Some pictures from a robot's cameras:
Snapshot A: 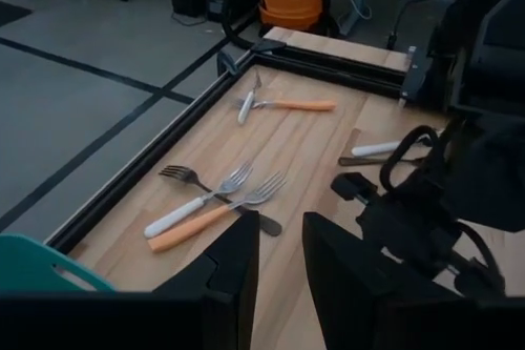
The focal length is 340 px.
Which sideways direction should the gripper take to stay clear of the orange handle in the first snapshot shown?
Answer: right
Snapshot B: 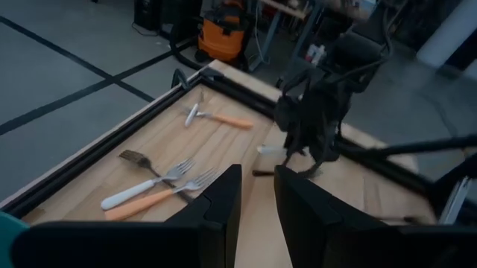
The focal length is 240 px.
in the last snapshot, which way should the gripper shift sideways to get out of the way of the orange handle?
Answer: right
